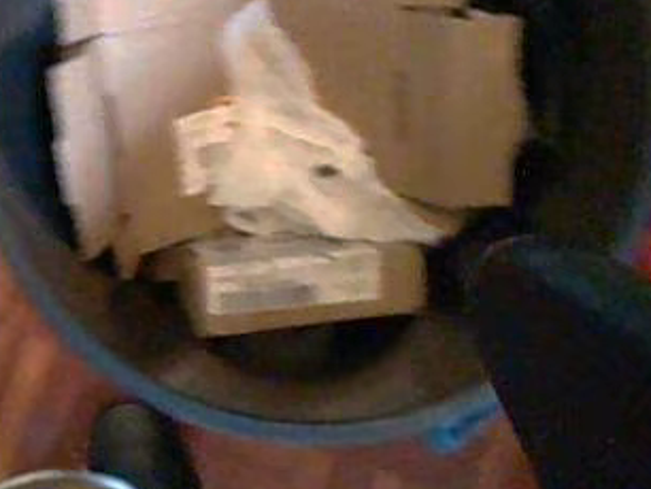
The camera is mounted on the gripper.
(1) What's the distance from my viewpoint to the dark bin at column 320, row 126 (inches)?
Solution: The camera is separated from the dark bin at column 320, row 126 by 19 inches.
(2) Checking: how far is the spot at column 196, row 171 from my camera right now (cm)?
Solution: In this image, the depth of the spot at column 196, row 171 is roughly 50 centimetres.
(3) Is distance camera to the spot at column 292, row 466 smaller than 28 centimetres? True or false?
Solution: False
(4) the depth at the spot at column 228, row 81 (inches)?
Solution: The camera is separated from the spot at column 228, row 81 by 20 inches.
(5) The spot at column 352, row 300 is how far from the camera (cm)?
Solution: The distance between the lens and the spot at column 352, row 300 is 50 centimetres.
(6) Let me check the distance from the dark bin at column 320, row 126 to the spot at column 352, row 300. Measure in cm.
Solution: Straight-line distance, the dark bin at column 320, row 126 to the spot at column 352, row 300: 10 centimetres.
